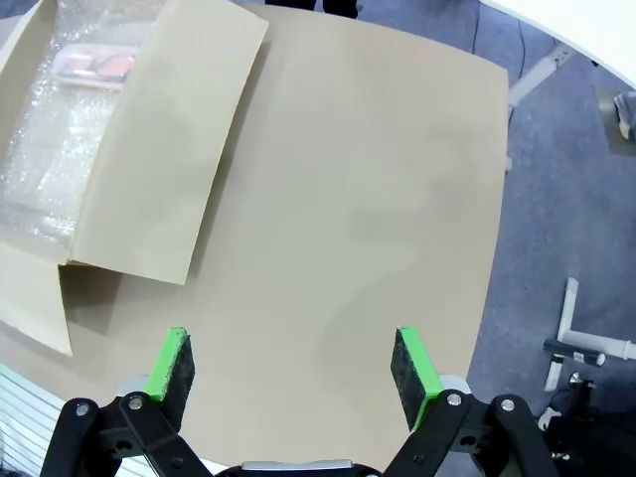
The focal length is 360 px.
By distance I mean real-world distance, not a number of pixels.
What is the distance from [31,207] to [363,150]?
45.2 centimetres

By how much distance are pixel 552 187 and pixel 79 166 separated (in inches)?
64.85

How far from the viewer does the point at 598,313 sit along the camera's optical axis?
1.29 metres

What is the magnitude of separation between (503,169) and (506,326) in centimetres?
109.7

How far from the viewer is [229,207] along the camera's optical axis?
1.309ft

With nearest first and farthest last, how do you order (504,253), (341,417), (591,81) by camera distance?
(341,417)
(504,253)
(591,81)

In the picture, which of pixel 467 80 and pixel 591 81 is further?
pixel 591 81

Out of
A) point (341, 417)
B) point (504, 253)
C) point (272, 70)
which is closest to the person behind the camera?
point (341, 417)

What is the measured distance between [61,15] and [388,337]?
25.56 inches

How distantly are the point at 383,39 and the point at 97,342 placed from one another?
1.779ft

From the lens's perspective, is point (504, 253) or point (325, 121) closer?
point (325, 121)

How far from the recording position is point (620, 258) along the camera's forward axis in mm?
1319

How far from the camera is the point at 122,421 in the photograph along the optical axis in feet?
0.27

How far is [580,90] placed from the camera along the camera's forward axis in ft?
4.57

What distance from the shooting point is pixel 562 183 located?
1340 mm

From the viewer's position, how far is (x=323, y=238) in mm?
399

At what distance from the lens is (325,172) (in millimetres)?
405

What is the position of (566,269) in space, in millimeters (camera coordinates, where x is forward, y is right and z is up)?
(1308, 1085, -105)

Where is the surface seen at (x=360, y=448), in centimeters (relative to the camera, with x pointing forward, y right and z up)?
(38.2, 5.0, -24.3)

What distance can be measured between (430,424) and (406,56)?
1.513ft

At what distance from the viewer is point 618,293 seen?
1.30 m

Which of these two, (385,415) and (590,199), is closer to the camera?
(385,415)

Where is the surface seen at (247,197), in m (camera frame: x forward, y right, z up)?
(0.400, -0.080, 0.055)
